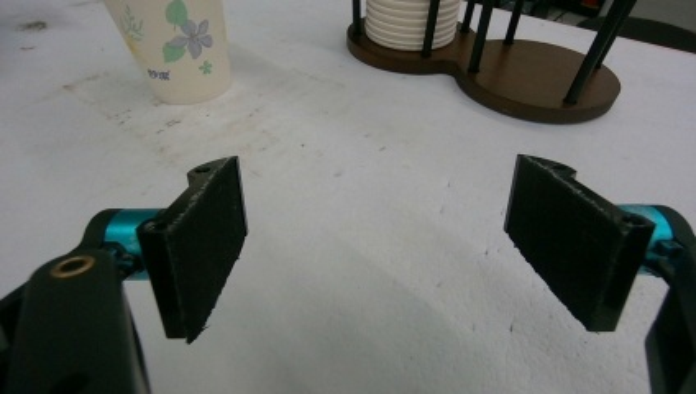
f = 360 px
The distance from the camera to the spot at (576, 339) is 12cm.
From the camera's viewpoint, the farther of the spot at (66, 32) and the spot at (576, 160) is the spot at (66, 32).
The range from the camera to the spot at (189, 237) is 8cm.
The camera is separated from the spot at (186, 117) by 22cm.
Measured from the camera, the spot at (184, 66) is 21cm away.
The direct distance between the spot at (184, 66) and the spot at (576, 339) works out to 24cm.
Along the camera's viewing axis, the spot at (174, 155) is 19cm out.
